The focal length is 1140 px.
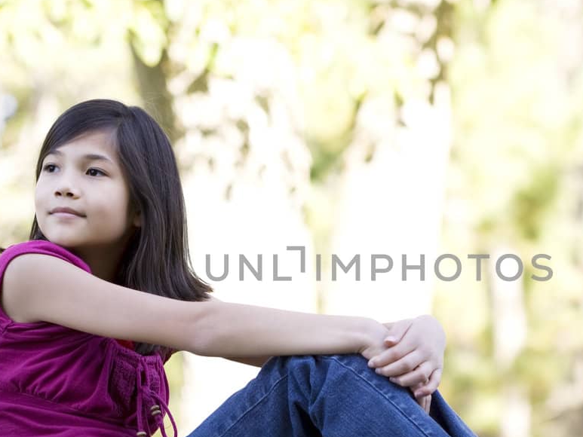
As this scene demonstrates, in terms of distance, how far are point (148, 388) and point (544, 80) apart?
13637 millimetres

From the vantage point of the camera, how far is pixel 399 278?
6.42 metres

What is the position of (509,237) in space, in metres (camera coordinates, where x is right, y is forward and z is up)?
(3.19, 16.55, -0.28)

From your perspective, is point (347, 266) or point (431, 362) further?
point (347, 266)

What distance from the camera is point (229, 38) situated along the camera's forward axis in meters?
5.67

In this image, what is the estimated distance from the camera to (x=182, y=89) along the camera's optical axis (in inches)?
251

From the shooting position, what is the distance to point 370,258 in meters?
6.47

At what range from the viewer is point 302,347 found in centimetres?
249

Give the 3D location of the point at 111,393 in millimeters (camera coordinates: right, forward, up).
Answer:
(-434, 2781, -424)

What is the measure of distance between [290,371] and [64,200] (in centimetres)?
78

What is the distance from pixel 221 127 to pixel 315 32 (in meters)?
0.85

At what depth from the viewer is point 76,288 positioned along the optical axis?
2591 millimetres

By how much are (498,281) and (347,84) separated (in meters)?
11.1

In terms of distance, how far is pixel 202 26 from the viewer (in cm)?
568

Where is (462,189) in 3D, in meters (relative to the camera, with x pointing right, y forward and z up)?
(2.40, 15.93, 0.41)

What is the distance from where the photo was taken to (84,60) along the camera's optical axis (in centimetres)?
1563

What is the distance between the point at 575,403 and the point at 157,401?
18.9 m

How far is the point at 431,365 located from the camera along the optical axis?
2477mm

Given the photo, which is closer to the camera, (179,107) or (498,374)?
(179,107)

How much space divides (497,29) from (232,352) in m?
13.2

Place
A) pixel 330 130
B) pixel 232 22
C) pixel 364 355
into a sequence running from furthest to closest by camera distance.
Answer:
pixel 330 130, pixel 232 22, pixel 364 355

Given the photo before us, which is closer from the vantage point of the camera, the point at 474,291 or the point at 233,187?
the point at 233,187

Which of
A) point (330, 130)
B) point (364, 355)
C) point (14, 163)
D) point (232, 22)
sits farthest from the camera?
point (14, 163)
